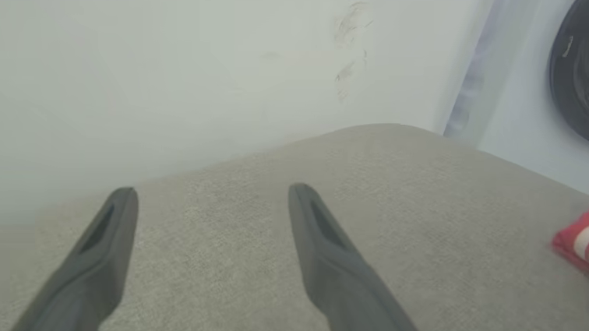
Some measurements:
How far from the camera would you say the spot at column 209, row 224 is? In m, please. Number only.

0.297

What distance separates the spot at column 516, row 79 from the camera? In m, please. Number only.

0.971

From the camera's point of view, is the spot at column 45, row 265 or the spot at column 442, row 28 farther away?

spot at column 442, row 28

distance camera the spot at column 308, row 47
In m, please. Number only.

0.648

